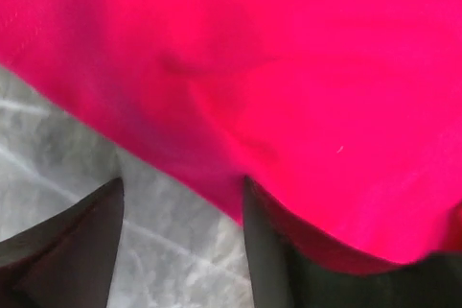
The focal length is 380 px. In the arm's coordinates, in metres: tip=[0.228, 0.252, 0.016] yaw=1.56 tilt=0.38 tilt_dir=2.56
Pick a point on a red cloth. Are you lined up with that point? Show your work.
Red cloth: pixel (307, 53)
Spot straight below the gripper: (180, 182)
Gap right in the picture ≈ 0.046 m
Gap up in the picture ≈ 0.051 m
Picture right, in the arm's axes = (cos(yaw), sin(yaw)) = (cos(1.56), sin(1.56)) = (0.011, 1.000)
Picture up, in the arm's axes = (-sin(yaw), cos(yaw)) = (-1.000, 0.011)
Move = gap right · picture right + gap up · picture up = 0.046 · (0.011, 1.000) + 0.051 · (-1.000, 0.011) = (-0.050, 0.047) m
Target = tip + move = (0.228, 0.252) + (-0.050, 0.047) = (0.178, 0.299) m
Length of the move = √((-0.050)² + 0.047²) = 0.069 m
Lined up (within 0.02 m)? 0.069 ≥ 0.02, so no
